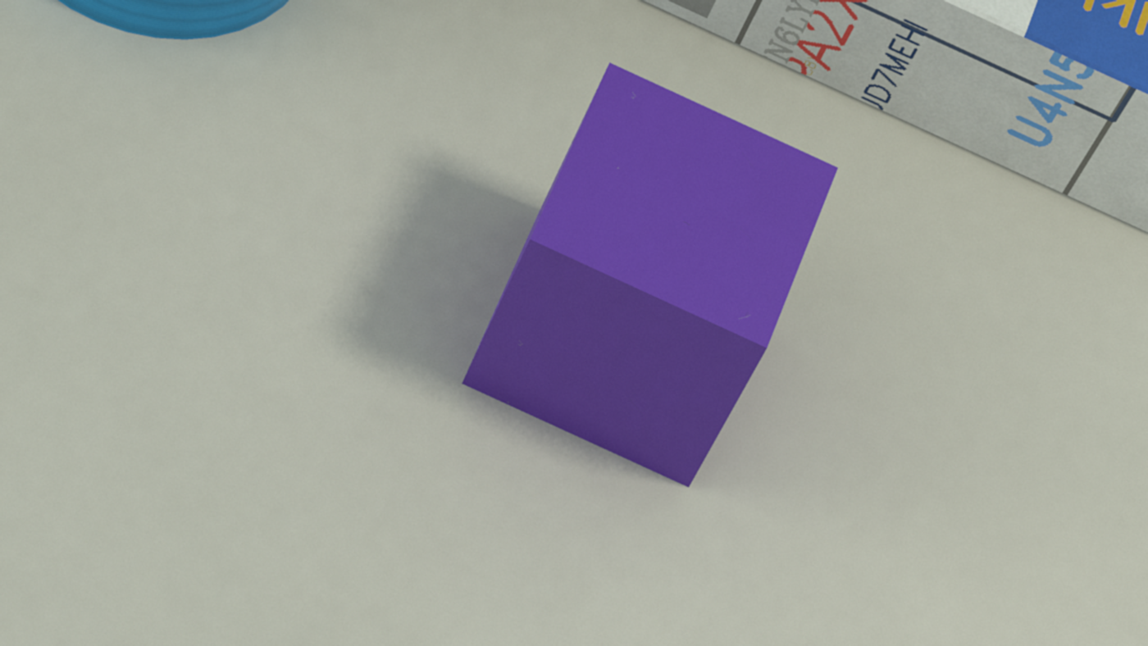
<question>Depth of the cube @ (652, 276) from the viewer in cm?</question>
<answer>83.8 cm.</answer>
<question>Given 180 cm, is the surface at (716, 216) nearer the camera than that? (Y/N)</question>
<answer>Y.</answer>
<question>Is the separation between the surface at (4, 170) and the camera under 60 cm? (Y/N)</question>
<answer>N.</answer>
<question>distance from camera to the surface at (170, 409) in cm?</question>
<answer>84.9 cm.</answer>
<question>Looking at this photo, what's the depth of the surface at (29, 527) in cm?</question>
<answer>82.6 cm.</answer>
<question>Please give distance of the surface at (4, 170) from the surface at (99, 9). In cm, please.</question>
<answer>4.3 cm.</answer>
